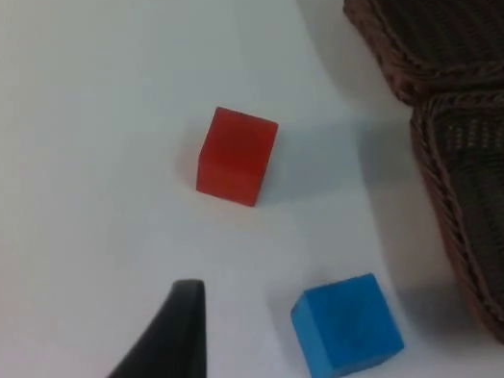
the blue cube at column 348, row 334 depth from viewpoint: 0.363 meters
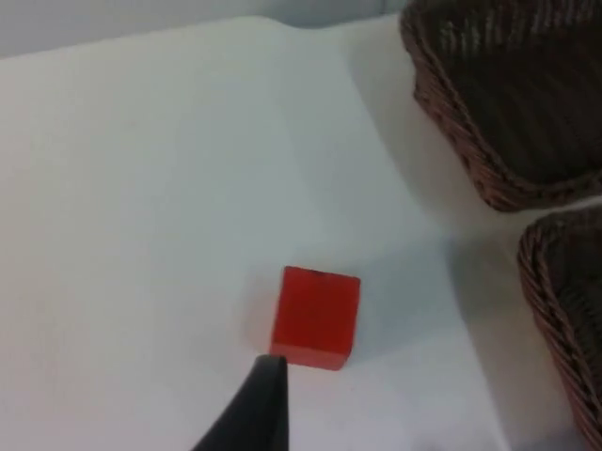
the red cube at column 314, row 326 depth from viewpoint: 0.340 meters
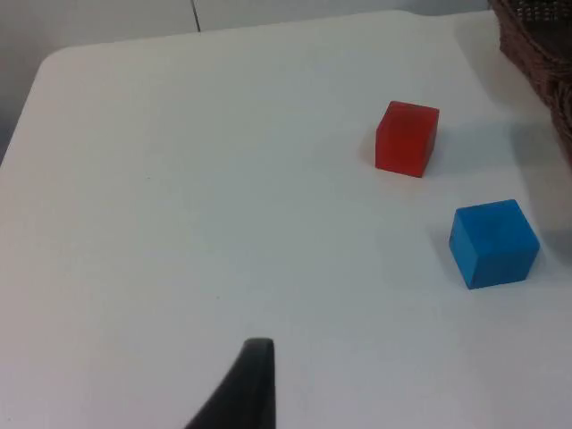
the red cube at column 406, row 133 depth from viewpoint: 0.517 meters
